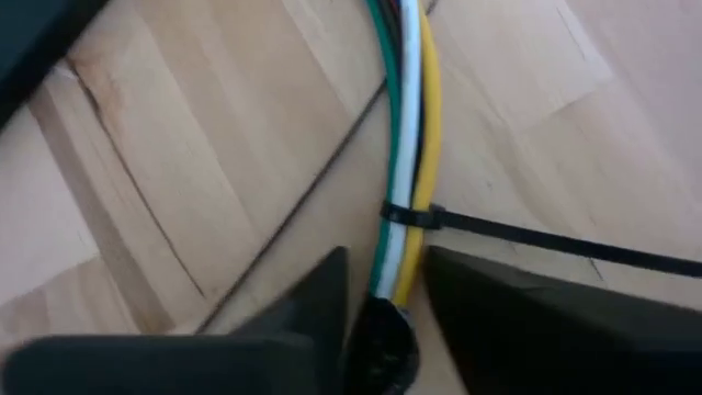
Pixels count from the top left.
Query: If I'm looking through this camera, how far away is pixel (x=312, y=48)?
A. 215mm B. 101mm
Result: B
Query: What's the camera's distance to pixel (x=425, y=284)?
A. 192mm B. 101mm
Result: B
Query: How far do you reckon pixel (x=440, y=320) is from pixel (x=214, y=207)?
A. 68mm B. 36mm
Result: A
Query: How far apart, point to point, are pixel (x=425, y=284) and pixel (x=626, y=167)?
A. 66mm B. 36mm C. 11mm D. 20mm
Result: A
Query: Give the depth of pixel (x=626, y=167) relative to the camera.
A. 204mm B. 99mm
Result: B
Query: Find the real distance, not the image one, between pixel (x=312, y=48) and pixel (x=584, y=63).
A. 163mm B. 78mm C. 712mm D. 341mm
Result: B
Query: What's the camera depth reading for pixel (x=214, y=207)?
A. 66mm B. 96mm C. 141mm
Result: B
